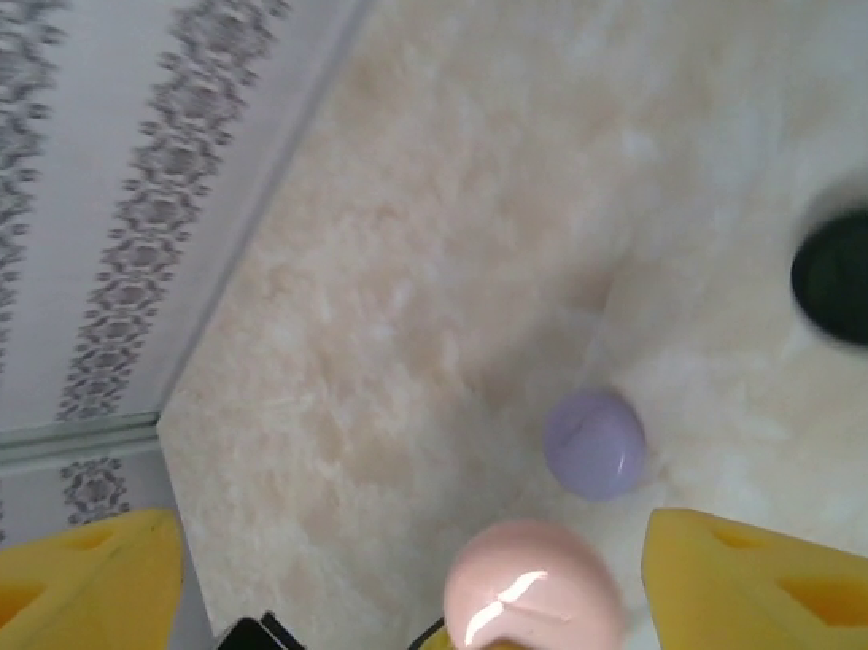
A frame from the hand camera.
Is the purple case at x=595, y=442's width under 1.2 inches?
no

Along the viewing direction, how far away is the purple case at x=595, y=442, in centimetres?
28

